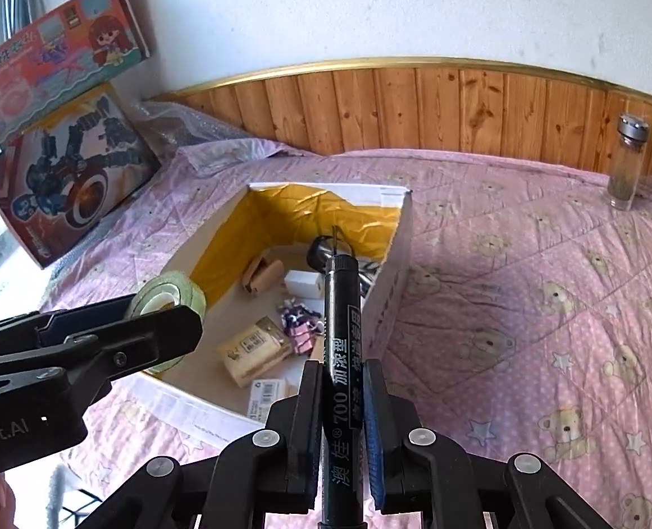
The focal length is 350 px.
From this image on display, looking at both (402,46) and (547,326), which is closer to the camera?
(547,326)

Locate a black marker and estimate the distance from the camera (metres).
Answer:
(339, 352), 0.116 metres

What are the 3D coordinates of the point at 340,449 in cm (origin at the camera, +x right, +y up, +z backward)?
(0.4, -5.8, -9.7)

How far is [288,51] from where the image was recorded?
696 mm

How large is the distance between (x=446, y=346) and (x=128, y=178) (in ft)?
2.87

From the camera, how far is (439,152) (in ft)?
2.34

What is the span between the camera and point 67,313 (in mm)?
124

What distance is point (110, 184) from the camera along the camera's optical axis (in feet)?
2.54

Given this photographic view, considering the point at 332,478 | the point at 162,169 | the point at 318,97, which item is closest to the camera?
the point at 332,478

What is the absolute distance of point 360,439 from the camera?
0.10 m

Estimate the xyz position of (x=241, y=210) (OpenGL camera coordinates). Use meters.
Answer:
(-0.116, 0.075, -0.464)

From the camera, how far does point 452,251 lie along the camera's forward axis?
1.554 feet

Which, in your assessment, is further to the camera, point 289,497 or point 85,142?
point 85,142

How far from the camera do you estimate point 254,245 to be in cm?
50.3

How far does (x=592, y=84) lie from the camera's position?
467mm

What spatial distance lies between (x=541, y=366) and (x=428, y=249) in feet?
0.77

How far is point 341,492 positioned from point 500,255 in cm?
44.3

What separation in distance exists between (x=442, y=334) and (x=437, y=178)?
0.39 metres
